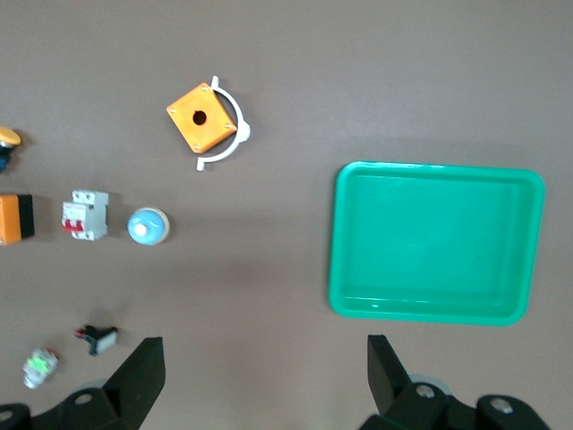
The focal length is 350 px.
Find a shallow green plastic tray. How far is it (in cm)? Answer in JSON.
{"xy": [434, 242], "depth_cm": 58.6}
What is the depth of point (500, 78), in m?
0.54
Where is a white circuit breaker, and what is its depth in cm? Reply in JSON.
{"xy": [84, 219], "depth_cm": 53.6}
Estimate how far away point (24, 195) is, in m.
0.58
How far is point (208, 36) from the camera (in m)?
0.55
